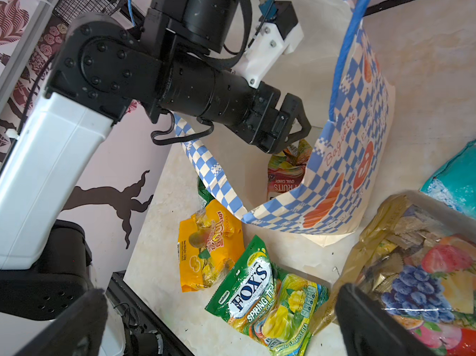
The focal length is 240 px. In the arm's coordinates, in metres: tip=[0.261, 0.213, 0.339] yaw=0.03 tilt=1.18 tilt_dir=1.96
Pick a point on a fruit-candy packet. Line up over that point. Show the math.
Fruit-candy packet: pixel (210, 234)
Going straight down, the gripper lands at: (393, 325)
Offset right in the image ≈ -0.259 m
Offset up in the image ≈ 0.148 m
Image right, in the arm's axes = (cos(yaw), sin(yaw)) = (cos(0.03), sin(0.03)) = (1.000, 0.030)
Image up, in the arm's axes = (-sin(yaw), cos(yaw)) = (-0.030, 1.000)
Move = offset right × image right + offset up × image up = -0.259 × (1.000, 0.030) + 0.148 × (-0.030, 1.000) = (-0.263, 0.140) m
Target = tip + move = (0.261, 0.213) + (-0.263, 0.140) = (-0.002, 0.353) m
Distance to move = √((-0.263)² + 0.140²) = 0.298 m
Lined up already (within 0.02 m)? 0.298 ≥ 0.02, so no
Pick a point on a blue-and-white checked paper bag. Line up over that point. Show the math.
Blue-and-white checked paper bag: pixel (342, 166)
Going straight down, the gripper lands at: (393, 325)
Offset right in the image ≈ 0.033 m (measured parallel to the ground, though from here the point appears left of the landing spot)
Offset up in the image ≈ 0.110 m
Image right, in the arm's axes = (cos(yaw), sin(yaw)) = (cos(0.03), sin(0.03)) = (1.000, 0.030)
Image up, in the arm's axes = (-sin(yaw), cos(yaw)) = (-0.030, 1.000)
Move = offset right × image right + offset up × image up = 0.033 × (1.000, 0.030) + 0.110 × (-0.030, 1.000) = (0.030, 0.111) m
Target = tip + move = (0.261, 0.213) + (0.030, 0.111) = (0.291, 0.324) m
Distance to move = √(0.030² + 0.111²) = 0.115 m
Lined up already (within 0.02 m)? 0.115 ≥ 0.02, so no
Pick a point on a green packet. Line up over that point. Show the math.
Green packet: pixel (267, 302)
Going straight down, the gripper lands at: (393, 325)
Offset right in the image ≈ -0.161 m
Offset up in the image ≈ 0.031 m
Image right, in the arm's axes = (cos(yaw), sin(yaw)) = (cos(0.03), sin(0.03)) = (1.000, 0.030)
Image up, in the arm's axes = (-sin(yaw), cos(yaw)) = (-0.030, 1.000)
Move = offset right × image right + offset up × image up = -0.161 × (1.000, 0.030) + 0.031 × (-0.030, 1.000) = (-0.162, 0.026) m
Target = tip + move = (0.261, 0.213) + (-0.162, 0.026) = (0.099, 0.239) m
Distance to move = √((-0.162)² + 0.026²) = 0.164 m
Lined up already (within 0.02 m)? 0.164 ≥ 0.02, so no
